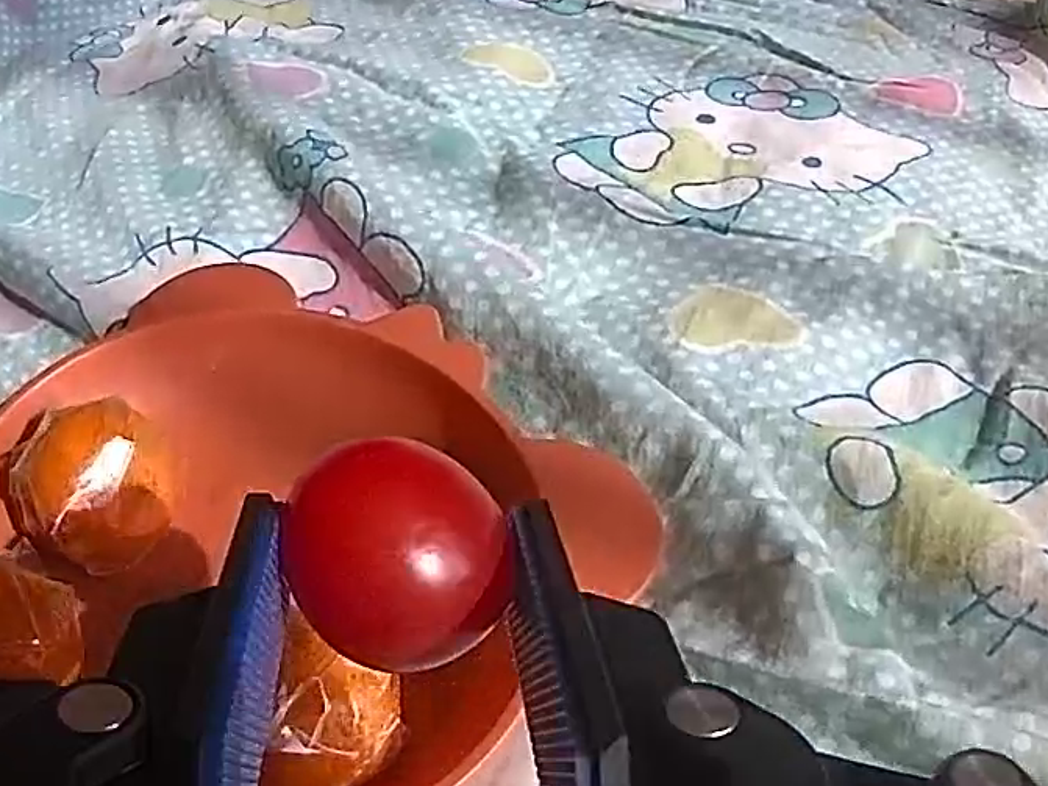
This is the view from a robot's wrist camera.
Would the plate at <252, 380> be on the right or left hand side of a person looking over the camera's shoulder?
Left
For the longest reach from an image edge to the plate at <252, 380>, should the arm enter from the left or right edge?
Right
